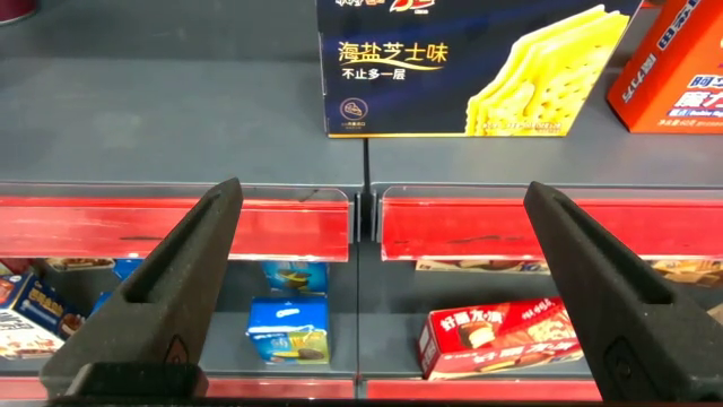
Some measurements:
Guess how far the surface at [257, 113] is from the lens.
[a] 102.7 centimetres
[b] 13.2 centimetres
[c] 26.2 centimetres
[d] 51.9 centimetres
c
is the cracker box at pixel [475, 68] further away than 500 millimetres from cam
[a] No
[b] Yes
a
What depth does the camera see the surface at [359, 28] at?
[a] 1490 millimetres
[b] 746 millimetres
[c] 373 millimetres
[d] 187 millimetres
d
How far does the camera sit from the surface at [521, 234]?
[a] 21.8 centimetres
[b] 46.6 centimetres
a
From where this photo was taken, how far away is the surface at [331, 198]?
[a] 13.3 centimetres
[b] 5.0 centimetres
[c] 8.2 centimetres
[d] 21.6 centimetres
d
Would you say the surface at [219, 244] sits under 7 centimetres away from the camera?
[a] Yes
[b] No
b
